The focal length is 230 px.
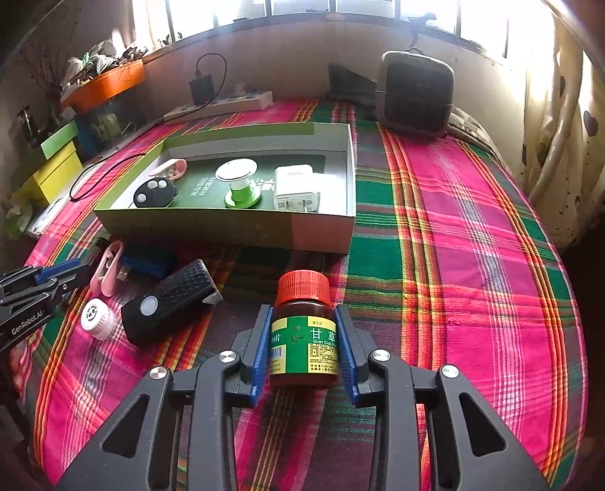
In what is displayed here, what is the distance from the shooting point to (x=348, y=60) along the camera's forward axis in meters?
0.356

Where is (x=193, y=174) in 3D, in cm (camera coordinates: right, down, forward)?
(-12.2, -9.0, 23.3)

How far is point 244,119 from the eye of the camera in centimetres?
35.6

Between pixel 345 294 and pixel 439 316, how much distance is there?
62mm

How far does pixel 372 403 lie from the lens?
0.065m

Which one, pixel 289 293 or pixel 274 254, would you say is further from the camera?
pixel 274 254

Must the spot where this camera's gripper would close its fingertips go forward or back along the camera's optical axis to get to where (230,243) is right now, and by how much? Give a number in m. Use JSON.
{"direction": "forward", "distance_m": 0.034}

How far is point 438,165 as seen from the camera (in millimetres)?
235

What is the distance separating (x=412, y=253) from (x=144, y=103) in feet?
2.490

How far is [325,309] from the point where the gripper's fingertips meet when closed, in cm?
3.0

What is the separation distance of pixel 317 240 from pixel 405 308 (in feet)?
0.228

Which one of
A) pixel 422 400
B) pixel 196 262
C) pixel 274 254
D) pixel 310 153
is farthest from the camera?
pixel 310 153

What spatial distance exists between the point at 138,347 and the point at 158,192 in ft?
0.476

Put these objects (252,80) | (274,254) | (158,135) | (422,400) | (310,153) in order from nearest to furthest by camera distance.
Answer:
(422,400)
(274,254)
(310,153)
(158,135)
(252,80)

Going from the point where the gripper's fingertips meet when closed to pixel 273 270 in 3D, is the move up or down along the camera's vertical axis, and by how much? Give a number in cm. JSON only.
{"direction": "up", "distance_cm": 2.6}

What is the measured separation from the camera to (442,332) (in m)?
0.114

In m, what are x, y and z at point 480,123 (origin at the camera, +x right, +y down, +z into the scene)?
(0.418, -0.304, 0.356)

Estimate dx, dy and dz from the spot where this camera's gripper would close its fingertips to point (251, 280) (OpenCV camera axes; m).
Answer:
(-0.033, -0.020, 0.016)

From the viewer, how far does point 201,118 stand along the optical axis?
15.99 inches

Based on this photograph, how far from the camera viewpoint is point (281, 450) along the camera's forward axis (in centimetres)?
8.2

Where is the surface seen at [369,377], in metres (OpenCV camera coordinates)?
(0.024, 0.044, 0.071)

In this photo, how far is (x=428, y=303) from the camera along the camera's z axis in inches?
5.02

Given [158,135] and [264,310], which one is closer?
[264,310]

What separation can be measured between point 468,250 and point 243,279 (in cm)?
17.1

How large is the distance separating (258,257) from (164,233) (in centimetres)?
8.3

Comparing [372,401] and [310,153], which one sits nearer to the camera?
[372,401]

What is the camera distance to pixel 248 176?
165mm
